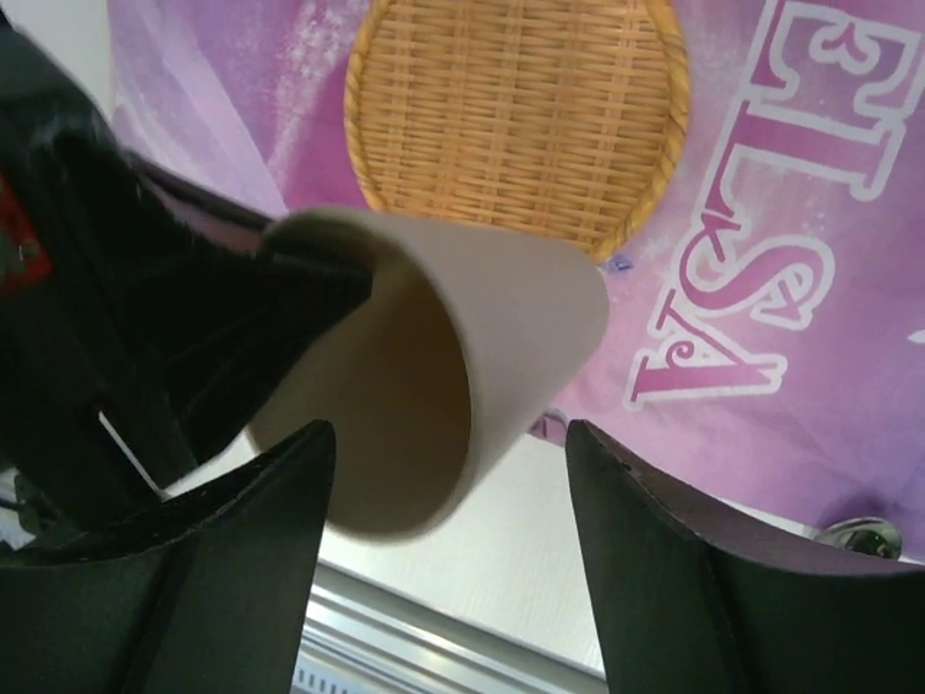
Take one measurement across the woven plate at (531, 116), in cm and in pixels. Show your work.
Physical size: about 17.6 cm
Edge pixels: (347, 130), (684, 130)
Apparent size = 684 - 347 = 337 px
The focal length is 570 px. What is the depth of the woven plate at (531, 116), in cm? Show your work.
Distance = focal length * physical size / apparent size = 570 * 17.6 / 337 = 29.8 cm
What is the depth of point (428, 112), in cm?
30.8
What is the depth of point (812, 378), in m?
0.300
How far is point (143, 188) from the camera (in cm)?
9.5
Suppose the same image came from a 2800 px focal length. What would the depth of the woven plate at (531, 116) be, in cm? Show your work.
Distance = focal length * physical size / apparent size = 2800 * 17.6 / 337 = 146.2 cm
